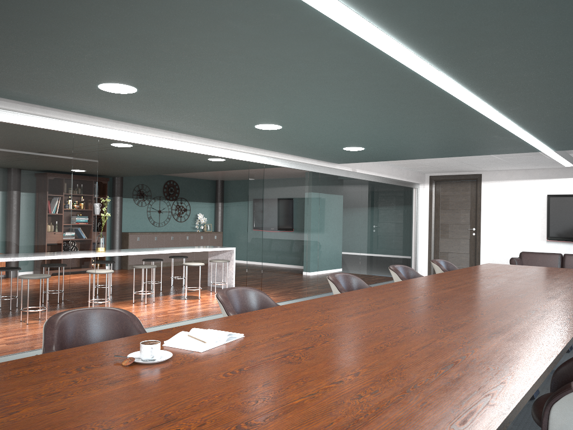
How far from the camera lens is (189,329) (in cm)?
210

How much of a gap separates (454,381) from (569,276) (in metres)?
3.77

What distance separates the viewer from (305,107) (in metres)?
3.75

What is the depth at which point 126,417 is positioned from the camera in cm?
117

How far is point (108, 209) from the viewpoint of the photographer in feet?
36.3

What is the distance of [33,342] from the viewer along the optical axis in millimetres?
3977

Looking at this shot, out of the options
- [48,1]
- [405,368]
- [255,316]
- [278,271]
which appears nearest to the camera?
[405,368]

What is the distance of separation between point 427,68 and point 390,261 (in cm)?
681

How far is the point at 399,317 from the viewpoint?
248 cm

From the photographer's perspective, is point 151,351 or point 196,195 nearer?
point 151,351

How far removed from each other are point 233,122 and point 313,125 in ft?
2.35

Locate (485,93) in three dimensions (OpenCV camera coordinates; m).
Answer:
(1.30, -0.79, 3.24)

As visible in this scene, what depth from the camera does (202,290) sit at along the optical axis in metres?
8.11

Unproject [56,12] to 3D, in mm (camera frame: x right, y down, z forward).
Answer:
(-971, -853, 2092)

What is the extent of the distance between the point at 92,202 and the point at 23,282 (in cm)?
87

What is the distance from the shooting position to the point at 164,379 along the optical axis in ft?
4.76

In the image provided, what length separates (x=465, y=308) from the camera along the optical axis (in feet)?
9.05

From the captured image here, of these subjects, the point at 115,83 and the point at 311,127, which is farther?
the point at 311,127

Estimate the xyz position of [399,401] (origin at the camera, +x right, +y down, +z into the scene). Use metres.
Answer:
(0.30, 0.49, 1.31)

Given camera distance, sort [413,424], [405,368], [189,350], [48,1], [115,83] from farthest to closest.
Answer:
[115,83] > [48,1] > [189,350] > [405,368] > [413,424]

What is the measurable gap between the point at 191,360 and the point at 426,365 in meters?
0.78

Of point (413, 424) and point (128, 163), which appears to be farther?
point (128, 163)

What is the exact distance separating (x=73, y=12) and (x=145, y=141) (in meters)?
2.75
